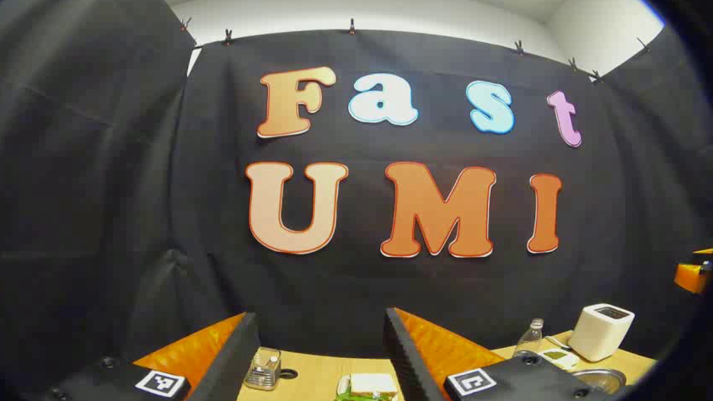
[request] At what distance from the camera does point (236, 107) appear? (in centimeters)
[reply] It's 93.0 cm away.
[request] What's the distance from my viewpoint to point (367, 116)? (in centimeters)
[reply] That's 91.0 cm.
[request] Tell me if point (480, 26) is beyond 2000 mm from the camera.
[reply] No.
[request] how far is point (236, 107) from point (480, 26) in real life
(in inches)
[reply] My estimate is 61.3 in.
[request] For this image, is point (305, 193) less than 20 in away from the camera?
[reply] No.
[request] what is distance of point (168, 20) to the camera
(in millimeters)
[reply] 645 mm, roughly.
